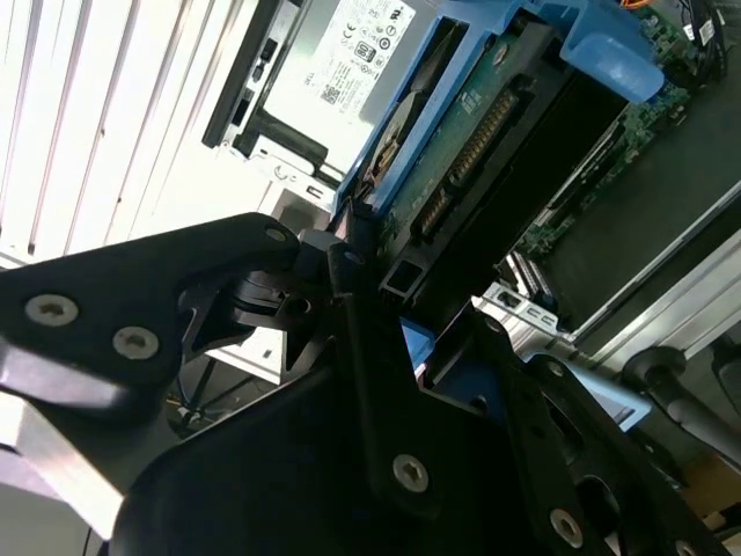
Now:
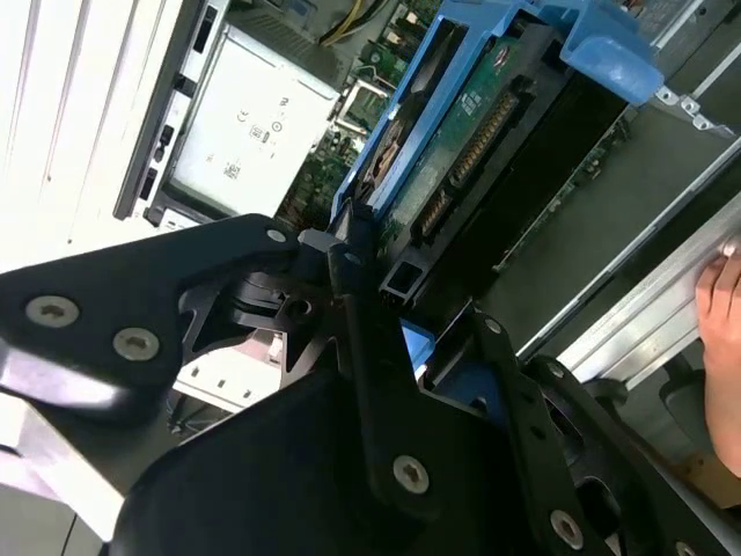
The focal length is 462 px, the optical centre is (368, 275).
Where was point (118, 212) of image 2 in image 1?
[208, 138]
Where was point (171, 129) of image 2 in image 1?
[275, 43]
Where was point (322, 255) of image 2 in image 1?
on the gripper
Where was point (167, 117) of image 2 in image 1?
[272, 29]
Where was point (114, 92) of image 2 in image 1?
[177, 35]
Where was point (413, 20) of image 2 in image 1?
out of view
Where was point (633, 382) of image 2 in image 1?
[691, 352]
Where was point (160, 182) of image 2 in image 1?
[255, 105]
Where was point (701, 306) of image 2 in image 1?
out of view
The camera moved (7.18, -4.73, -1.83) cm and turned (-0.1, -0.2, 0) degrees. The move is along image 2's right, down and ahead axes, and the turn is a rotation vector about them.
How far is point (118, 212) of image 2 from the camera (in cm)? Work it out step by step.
In image 1: (208, 138)
Lens distortion: small
With the camera's turn undone = (208, 138) rotated by (0.1, 0.2, 0) degrees = (210, 137)
Parallax in x = 210 − 118 = 92 px
Pixels from centre = 210 − 368 = -158 px
Depth = (focal length × move right − pixels from centre × move ahead) / parallax = (462 × 7.18 − (-158) × (-1.83)) / 92 = (3317.16 − 289.14) / 92 = 3028.02 / 92 = 32.9 cm
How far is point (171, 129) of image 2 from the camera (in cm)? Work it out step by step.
In image 1: (275, 43)
Lens distortion: small
With the camera's turn undone = (275, 43) rotated by (0.1, 0.2, 0) degrees = (277, 42)
Parallax in x = 277 − 171 = 106 px
Pixels from centre = 277 − 368 = -91 px
Depth = (focal length × move right − pixels from centre × move ahead) / parallax = (462 × 7.18 − (-91) × (-1.83)) / 106 = (3317.16 − 166.53) / 106 = 3150.63 / 106 = 29.7 cm
